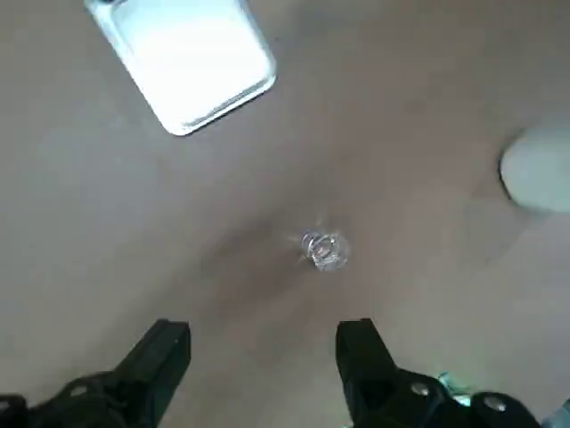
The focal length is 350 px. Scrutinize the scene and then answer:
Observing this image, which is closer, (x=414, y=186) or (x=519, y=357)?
(x=414, y=186)

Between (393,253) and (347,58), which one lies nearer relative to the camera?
(347,58)

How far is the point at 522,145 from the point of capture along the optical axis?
0.538m

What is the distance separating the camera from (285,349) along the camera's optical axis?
50.9 cm

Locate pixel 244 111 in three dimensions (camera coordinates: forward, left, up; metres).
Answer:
(0.446, 0.056, 0.137)

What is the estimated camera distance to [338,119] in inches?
19.09

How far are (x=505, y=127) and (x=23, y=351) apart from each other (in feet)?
2.516

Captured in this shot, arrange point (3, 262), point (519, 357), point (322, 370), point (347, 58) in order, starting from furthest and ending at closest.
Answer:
point (519, 357) → point (322, 370) → point (347, 58) → point (3, 262)

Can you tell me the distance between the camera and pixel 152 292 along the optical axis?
443 millimetres

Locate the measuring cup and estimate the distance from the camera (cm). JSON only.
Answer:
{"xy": [322, 250], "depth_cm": 50.4}

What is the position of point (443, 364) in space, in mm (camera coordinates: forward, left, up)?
(603, -274, -258)

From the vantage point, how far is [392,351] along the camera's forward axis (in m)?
0.567

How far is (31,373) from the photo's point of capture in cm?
41.5

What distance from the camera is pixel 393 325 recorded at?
56.0cm

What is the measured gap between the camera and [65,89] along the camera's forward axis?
38.5 cm

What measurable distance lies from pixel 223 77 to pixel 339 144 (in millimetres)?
181

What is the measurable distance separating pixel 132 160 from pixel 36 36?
0.522 ft

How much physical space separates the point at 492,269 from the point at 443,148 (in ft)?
0.793
